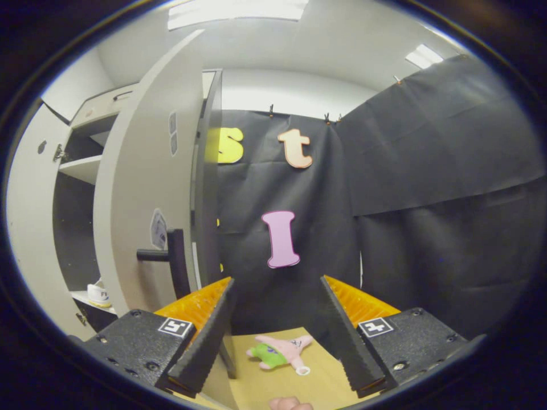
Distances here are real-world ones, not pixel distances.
Question: How far apart, point to point, are point (x=265, y=174) and point (x=376, y=134)?
Answer: ~0.642 meters

Question: For this image, determine the depth of point (x=265, y=174).
Answer: ~0.876 meters

Question: Give the depth of point (x=373, y=217) relative to the camera.
Answer: ~0.814 meters

